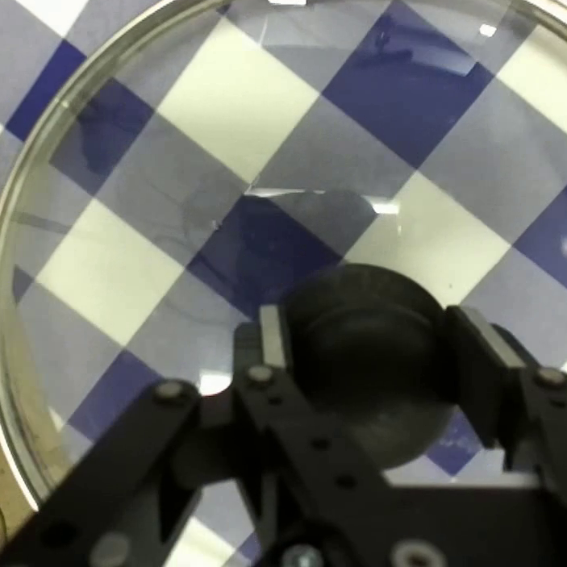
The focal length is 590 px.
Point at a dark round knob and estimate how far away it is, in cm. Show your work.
Location: (368, 370)
Edges: (353, 263), (392, 467)
Span in pixels = sqrt((392 - 353)^2 + (467 - 263)^2) = 208 px
Physical span ≈ 5.6 cm
Distance from the camera = focal length * physical span / span in pixels = 590 * 5.6 / 208 = 15.9 cm
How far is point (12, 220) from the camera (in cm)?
21.0
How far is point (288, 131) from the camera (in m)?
0.216
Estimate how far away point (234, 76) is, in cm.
21.4
